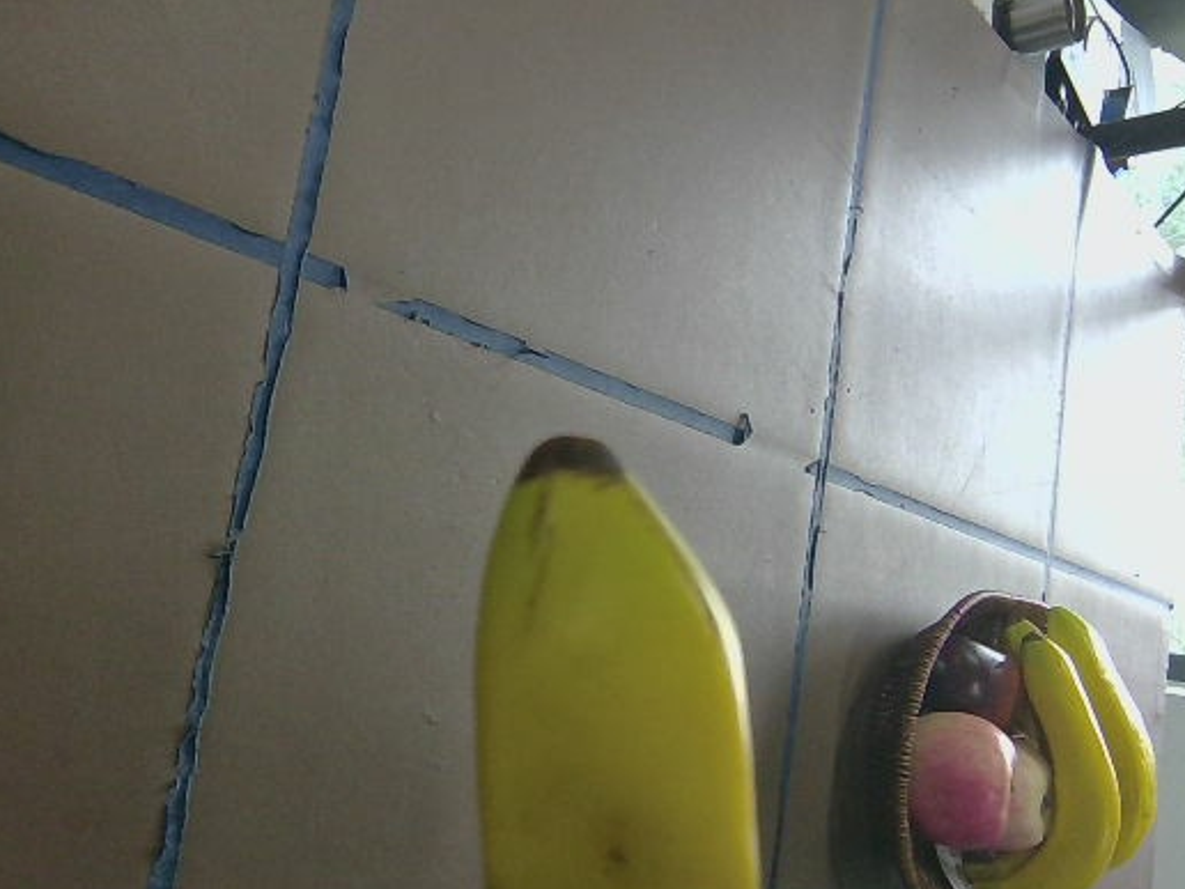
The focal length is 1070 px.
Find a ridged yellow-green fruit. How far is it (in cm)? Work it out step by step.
Position in the image: (612, 692)
Opposite edges: (478, 712), (744, 698)
Apparent size = √((744 - 478)² + (712 - 698)²) = 266 px
Physical size ≈ 3.1 cm
Depth = focal length × physical size / apparent size = 1070 × 3.1 / 266 = 12.5 cm
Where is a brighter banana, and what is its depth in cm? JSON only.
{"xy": [1062, 871], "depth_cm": 71.6}
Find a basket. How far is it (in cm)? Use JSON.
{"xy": [979, 614], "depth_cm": 75.9}
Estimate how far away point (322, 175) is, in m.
0.407
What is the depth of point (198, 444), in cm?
37.1
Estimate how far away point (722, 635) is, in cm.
13.0
